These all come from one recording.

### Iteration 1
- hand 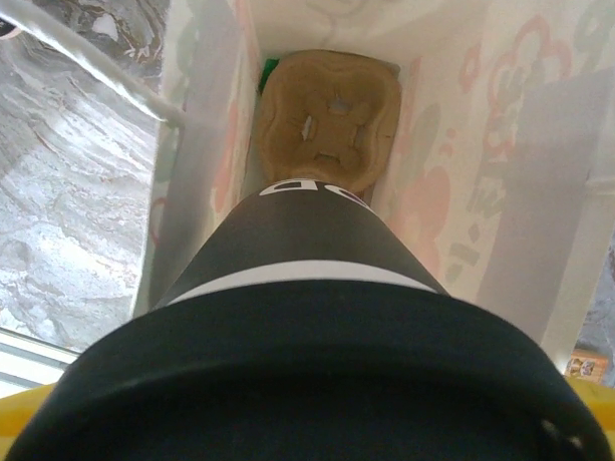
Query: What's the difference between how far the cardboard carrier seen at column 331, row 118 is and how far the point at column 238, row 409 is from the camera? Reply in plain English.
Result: From the camera, the cardboard carrier seen at column 331, row 118 is more distant than the point at column 238, row 409 by 25 centimeters.
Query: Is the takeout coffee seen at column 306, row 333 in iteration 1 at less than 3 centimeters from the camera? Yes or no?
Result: no

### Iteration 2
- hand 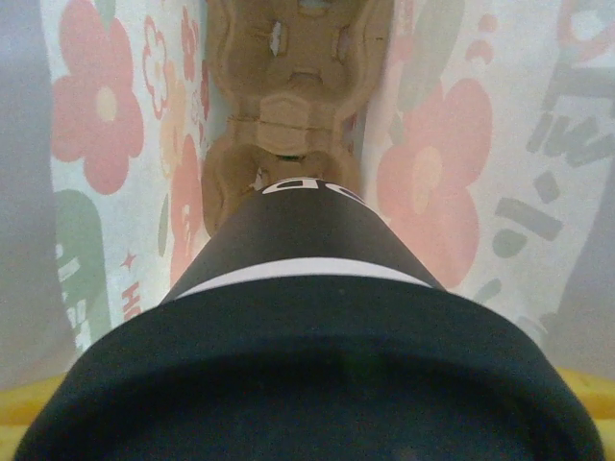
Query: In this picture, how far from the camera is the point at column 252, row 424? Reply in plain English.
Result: The distance from the camera to the point at column 252, row 424 is 4 centimeters.
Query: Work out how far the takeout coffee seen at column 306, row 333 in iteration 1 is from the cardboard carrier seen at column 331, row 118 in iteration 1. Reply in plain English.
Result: Measured in 3D, the distance from the takeout coffee seen at column 306, row 333 in iteration 1 to the cardboard carrier seen at column 331, row 118 in iteration 1 is 27 centimeters.

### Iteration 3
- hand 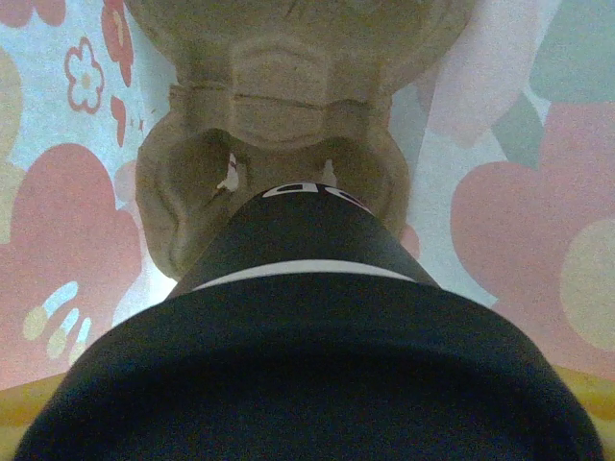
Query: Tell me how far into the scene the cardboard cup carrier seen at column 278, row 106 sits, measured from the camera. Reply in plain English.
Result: The camera depth at the cardboard cup carrier seen at column 278, row 106 is 13 centimeters.
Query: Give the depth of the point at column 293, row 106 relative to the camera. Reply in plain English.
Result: The camera's distance to the point at column 293, row 106 comes out to 14 centimeters.
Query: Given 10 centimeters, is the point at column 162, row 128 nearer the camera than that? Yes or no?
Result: no

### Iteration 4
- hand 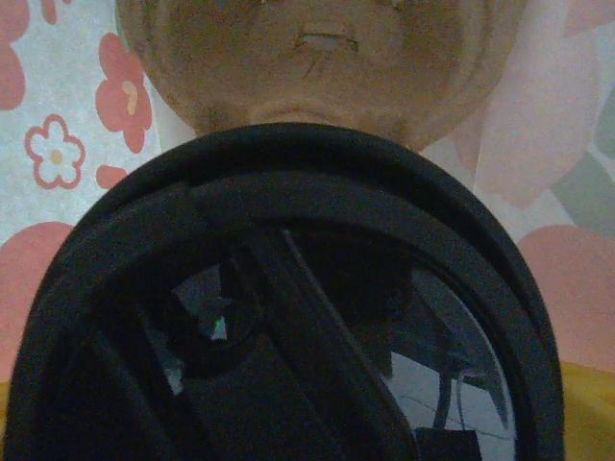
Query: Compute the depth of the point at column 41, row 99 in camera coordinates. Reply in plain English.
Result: In camera coordinates, the point at column 41, row 99 has a depth of 15 centimeters.
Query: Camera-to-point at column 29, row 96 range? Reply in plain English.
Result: The estimated depth of the point at column 29, row 96 from the camera is 15 centimeters.
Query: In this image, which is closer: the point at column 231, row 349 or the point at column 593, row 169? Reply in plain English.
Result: Of the point at column 593, row 169 and the point at column 231, row 349, the one nearer the lens is the point at column 231, row 349.
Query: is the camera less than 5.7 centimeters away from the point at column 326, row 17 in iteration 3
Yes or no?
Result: no
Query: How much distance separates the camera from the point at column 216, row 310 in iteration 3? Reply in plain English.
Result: The distance from the camera to the point at column 216, row 310 in iteration 3 is 5 centimeters.
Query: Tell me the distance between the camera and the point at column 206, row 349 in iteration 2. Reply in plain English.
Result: The distance from the camera to the point at column 206, row 349 in iteration 2 is 4 centimeters.
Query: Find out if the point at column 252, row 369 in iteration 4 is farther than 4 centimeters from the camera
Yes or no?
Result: yes
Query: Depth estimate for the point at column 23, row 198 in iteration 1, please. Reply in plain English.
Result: The picture puts the point at column 23, row 198 in iteration 1 at a depth of 35 centimeters.
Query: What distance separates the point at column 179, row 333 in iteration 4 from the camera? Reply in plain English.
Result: The camera sees the point at column 179, row 333 in iteration 4 at a depth of 8 centimeters.
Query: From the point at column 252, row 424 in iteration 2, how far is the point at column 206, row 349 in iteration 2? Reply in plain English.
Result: The point at column 206, row 349 in iteration 2 lies at a distance from the point at column 252, row 424 in iteration 2 of about 1 centimeter.
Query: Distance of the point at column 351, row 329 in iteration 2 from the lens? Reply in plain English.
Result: From the lens, the point at column 351, row 329 in iteration 2 is about 4 centimeters away.
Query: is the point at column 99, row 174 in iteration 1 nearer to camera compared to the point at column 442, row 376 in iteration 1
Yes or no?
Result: no
